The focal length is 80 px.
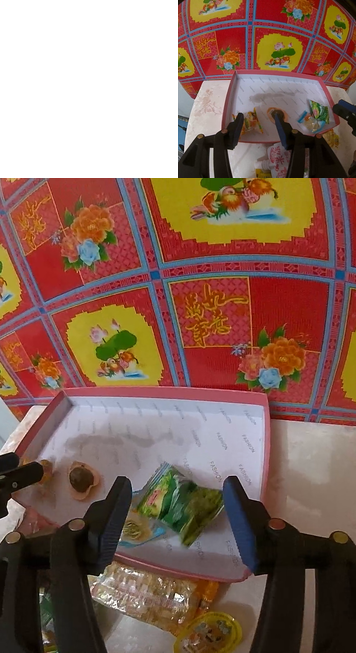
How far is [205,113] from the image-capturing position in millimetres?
148

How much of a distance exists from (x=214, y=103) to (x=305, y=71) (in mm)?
273

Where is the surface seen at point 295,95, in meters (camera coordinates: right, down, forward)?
(0.081, 0.016, 0.224)

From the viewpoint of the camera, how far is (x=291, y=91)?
230 millimetres

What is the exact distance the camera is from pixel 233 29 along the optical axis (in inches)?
4.99

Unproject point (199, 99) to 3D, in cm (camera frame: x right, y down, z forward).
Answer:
(-17.4, 2.5, 16.6)

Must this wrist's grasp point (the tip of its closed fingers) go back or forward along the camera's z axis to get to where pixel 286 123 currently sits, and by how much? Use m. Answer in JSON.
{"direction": "back", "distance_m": 0.035}

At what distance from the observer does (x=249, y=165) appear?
102mm

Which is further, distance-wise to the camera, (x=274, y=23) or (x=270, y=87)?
(x=270, y=87)

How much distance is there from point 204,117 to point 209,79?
0.412ft

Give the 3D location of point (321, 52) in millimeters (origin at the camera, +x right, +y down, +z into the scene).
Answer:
(158, -105, 184)

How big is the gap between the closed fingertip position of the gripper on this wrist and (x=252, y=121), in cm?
2.4

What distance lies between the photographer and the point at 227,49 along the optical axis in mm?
160

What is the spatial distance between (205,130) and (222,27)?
0.217 m

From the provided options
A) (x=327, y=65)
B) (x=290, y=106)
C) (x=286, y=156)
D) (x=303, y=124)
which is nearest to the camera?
(x=286, y=156)

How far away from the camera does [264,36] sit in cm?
15.2

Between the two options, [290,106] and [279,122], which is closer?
[279,122]

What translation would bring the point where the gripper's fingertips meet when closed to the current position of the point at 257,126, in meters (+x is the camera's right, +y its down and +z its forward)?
(-0.004, 0.026, 0.011)

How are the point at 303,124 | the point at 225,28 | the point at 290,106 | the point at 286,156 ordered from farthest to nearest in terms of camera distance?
the point at 290,106, the point at 303,124, the point at 225,28, the point at 286,156

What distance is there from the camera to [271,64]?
0.212m

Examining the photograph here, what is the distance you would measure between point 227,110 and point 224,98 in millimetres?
52

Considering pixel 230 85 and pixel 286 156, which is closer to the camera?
pixel 286 156

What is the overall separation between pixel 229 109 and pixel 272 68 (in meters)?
0.150

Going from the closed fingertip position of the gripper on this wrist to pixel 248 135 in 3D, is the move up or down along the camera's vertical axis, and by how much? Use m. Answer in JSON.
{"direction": "down", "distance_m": 0.048}

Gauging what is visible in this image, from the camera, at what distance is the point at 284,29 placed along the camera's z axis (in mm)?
142

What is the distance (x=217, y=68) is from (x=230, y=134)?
18.9 cm

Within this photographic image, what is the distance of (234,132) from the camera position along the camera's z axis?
0.070 metres
